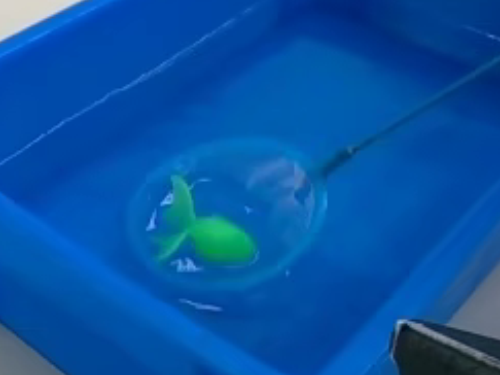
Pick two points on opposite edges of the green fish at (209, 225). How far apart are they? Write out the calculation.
Physical size ≈ 3.0 cm
Edge pixels: (166, 217), (246, 233)
Apparent size = sqrt((246 - 166)^2 + (233 - 217)^2) = 82 px
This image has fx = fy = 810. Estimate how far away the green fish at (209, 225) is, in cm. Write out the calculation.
Distance = focal length * physical size / apparent size = 810 * 3.0 / 82 = 29.6 cm
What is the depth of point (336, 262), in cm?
28.6
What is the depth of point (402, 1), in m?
0.379
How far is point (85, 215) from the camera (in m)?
0.308
